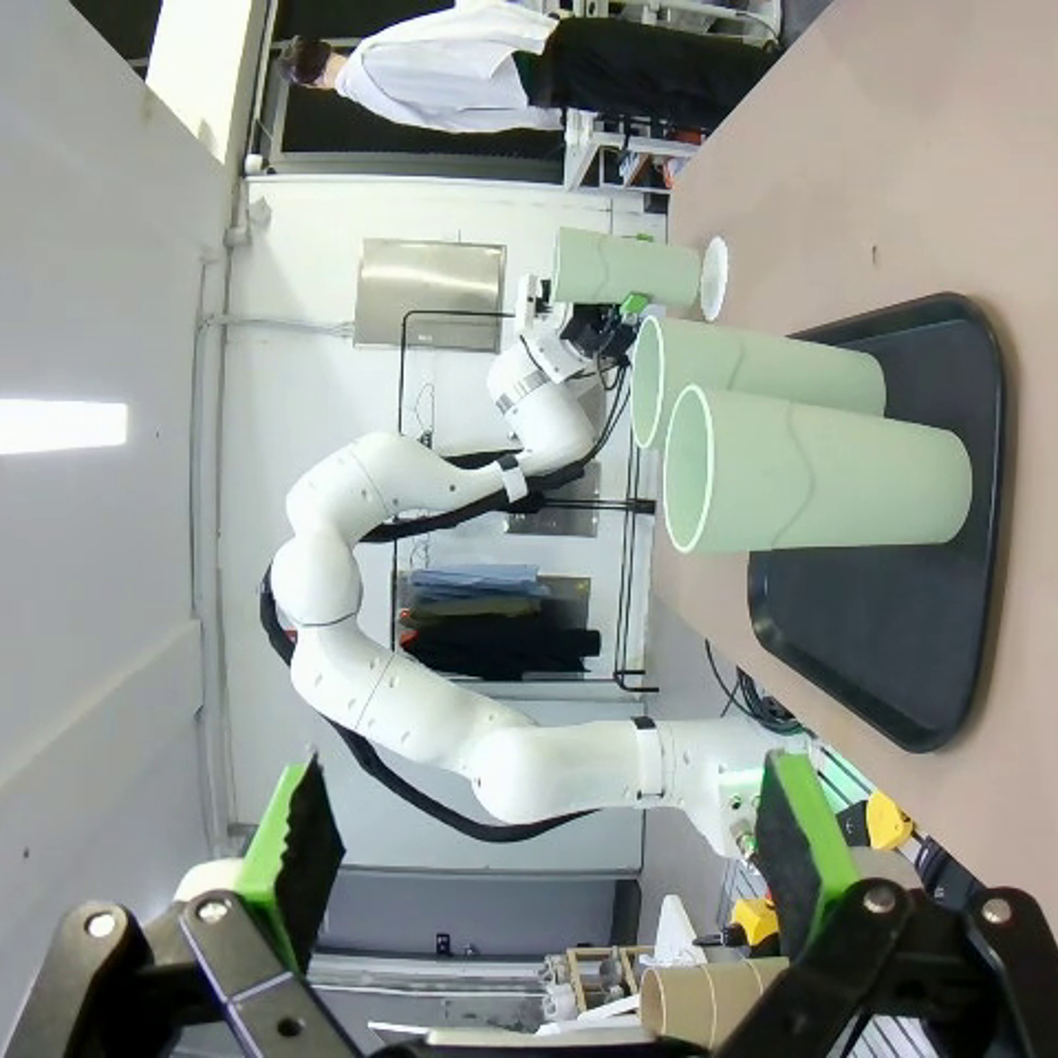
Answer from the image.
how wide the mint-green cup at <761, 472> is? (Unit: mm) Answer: ~72 mm
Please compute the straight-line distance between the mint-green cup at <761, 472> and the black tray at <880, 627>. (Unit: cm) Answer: ~18.9 cm
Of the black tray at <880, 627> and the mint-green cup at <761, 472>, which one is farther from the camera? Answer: the black tray
